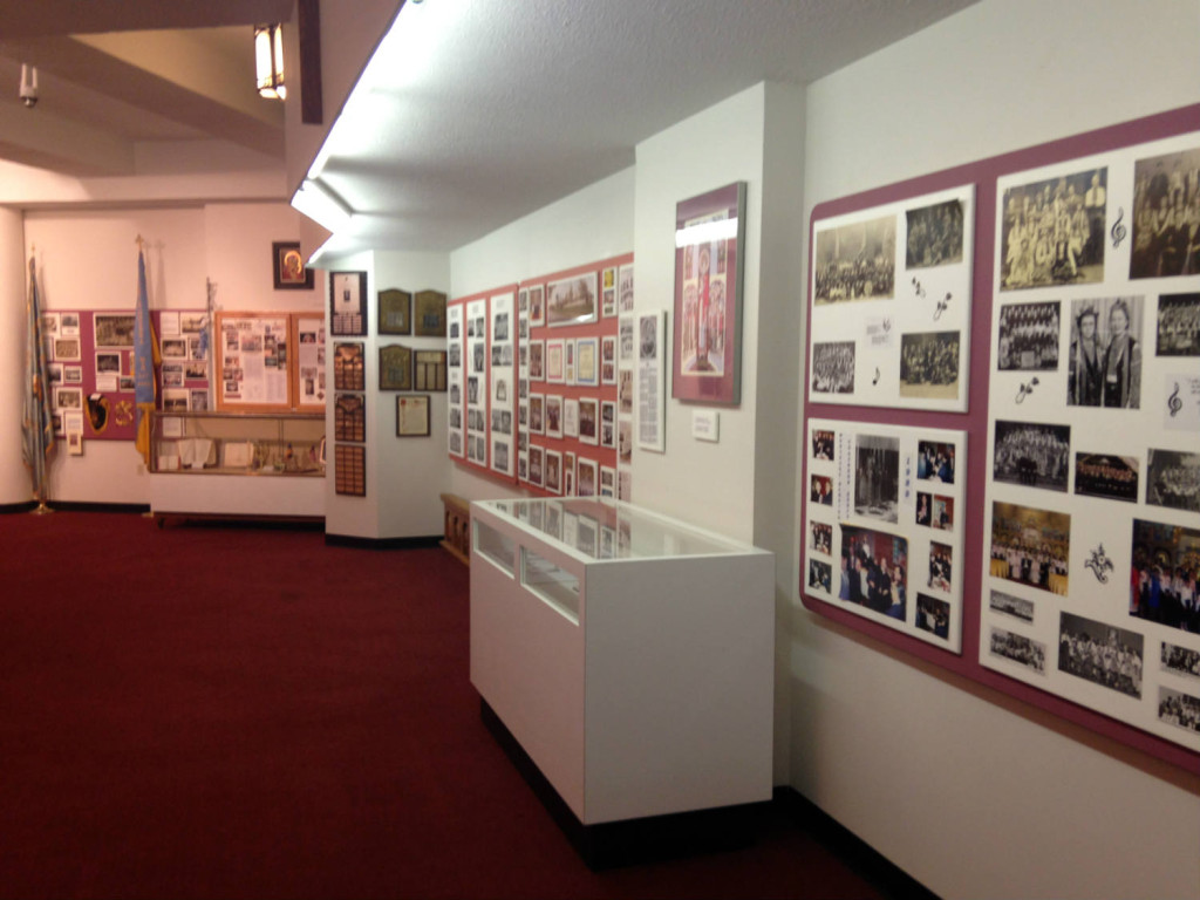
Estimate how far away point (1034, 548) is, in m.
2.398
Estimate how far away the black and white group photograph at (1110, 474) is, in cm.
218.9
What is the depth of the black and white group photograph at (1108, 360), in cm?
218.4
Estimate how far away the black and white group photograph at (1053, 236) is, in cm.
231.4
